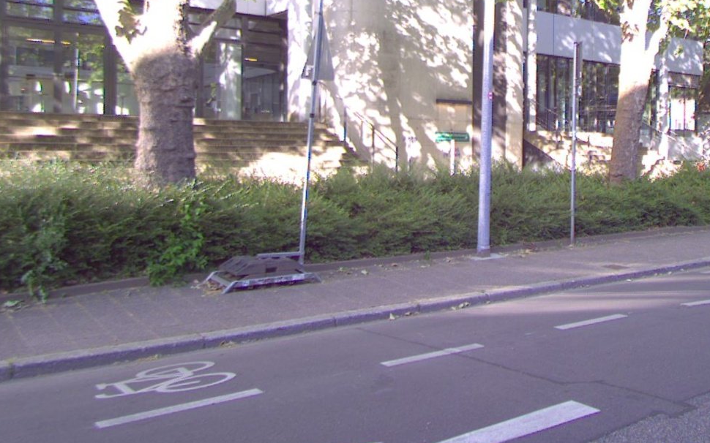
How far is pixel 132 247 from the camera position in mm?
8268

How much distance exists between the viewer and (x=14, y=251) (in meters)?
7.61

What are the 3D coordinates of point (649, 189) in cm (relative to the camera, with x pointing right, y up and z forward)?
(558, 55, 1317)

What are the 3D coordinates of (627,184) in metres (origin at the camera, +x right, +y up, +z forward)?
(5.11, 0.64, 13.08)

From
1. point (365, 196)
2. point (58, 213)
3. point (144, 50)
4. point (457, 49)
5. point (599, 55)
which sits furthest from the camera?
point (599, 55)

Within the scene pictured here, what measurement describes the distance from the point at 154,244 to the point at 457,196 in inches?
187

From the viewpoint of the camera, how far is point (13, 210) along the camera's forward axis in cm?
764

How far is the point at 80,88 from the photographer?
2344 centimetres

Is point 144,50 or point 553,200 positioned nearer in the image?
point 144,50

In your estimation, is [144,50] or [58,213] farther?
[144,50]

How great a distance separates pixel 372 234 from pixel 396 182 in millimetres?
1560

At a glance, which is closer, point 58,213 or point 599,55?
point 58,213

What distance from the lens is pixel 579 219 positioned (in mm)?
11800

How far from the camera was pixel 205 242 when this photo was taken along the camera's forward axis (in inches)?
337

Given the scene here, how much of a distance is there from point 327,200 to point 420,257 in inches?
58.1

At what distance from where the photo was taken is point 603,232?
1211cm

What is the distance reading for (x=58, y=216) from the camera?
7718 millimetres

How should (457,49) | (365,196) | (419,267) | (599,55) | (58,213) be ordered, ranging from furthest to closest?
(599,55), (457,49), (365,196), (419,267), (58,213)

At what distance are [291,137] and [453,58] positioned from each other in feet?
18.2

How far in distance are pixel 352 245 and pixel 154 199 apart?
2.60 m

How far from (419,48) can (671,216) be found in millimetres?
8743

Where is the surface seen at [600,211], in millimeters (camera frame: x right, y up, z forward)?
(4208, 138, 12068)

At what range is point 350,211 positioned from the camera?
10.1 metres
